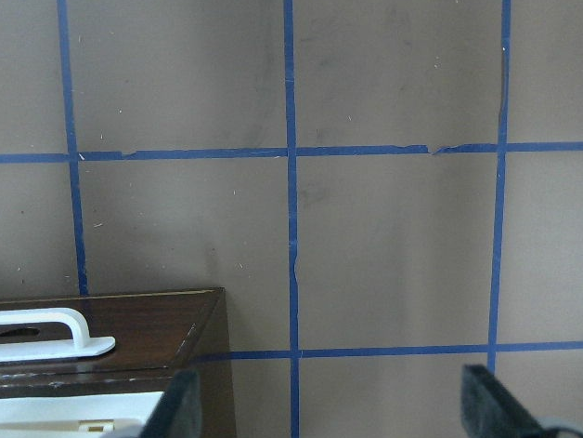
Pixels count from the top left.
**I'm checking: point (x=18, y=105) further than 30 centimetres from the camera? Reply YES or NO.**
YES

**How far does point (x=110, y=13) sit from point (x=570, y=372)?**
67.9 centimetres

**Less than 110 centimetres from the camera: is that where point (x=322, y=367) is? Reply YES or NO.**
YES

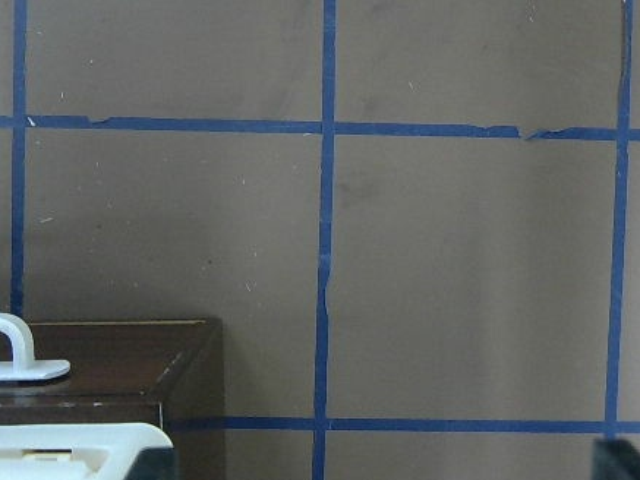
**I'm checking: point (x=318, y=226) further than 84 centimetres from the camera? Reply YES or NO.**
NO

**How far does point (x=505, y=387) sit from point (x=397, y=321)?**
10.5 centimetres

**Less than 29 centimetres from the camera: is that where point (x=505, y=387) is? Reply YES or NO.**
NO

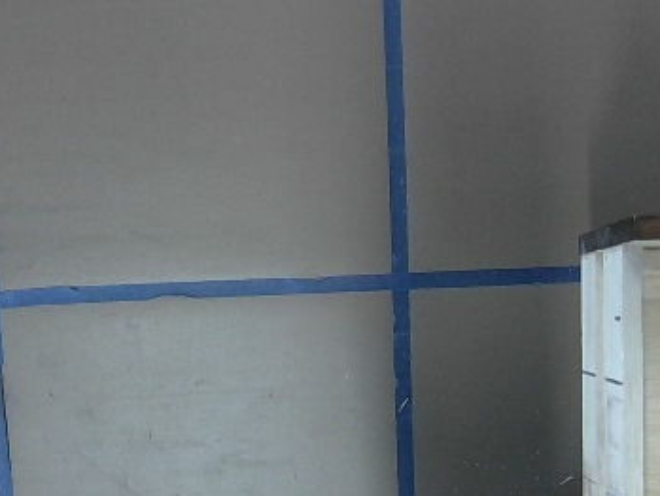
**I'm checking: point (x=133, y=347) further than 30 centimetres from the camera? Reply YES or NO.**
YES

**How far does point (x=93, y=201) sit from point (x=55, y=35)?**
9.4 centimetres

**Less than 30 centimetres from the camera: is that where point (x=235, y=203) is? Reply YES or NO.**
NO

